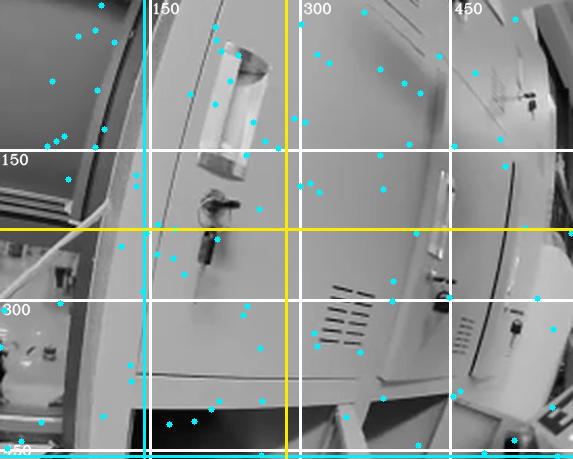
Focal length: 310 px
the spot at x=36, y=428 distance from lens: 63.5 cm.
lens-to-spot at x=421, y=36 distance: 40.1 cm.
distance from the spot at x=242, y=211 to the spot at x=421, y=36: 36.2 cm.
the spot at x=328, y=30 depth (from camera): 30.7 cm.
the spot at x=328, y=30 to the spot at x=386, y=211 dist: 19.6 cm.
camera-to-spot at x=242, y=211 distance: 25.3 cm.
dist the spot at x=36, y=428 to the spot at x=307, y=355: 94.9 cm.
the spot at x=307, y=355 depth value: 29.2 cm.
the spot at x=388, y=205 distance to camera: 35.3 cm.
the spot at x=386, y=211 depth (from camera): 35.1 cm.
